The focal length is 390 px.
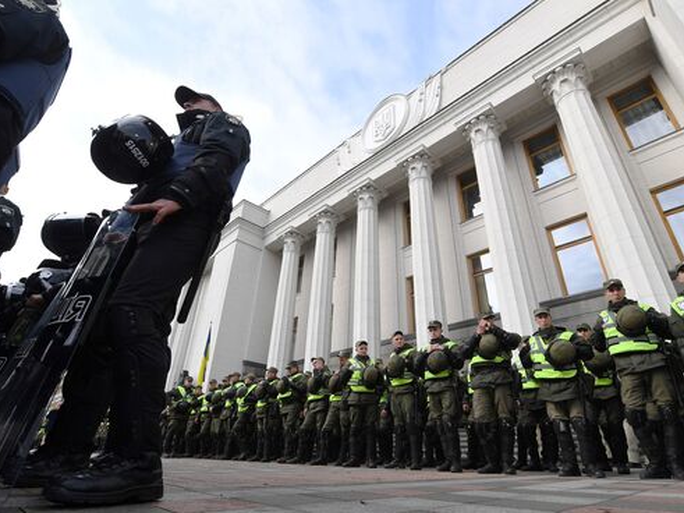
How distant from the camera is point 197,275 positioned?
2.21 m

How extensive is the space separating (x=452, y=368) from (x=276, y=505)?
14.5 feet

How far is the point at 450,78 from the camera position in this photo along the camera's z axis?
1391cm

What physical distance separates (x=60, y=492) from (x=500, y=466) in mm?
5030

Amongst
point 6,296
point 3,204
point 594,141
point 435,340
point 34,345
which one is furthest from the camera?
point 594,141

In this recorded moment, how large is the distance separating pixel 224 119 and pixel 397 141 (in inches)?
510

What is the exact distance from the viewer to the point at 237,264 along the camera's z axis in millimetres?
19332

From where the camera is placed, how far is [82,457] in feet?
6.65

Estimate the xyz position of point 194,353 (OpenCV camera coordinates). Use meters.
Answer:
(-6.96, 4.60, 18.79)

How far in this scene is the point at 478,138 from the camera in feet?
39.4

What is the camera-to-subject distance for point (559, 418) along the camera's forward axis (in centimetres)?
445

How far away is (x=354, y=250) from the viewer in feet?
57.0

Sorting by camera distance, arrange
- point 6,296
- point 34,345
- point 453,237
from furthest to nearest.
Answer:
point 453,237, point 6,296, point 34,345

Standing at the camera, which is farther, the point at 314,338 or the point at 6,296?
the point at 314,338

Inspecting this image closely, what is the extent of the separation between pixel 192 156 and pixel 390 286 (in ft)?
41.5

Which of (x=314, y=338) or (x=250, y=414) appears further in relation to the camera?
(x=314, y=338)

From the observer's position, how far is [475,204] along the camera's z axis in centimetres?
1367

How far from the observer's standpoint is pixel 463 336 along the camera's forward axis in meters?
11.4

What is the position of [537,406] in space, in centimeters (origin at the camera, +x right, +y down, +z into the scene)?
(264, 202, 514)

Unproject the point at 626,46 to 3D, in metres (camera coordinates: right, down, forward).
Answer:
(7.64, -5.62, 10.12)

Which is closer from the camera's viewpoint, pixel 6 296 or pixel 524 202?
pixel 6 296

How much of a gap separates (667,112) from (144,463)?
13.4 meters

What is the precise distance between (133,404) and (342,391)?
5.81m
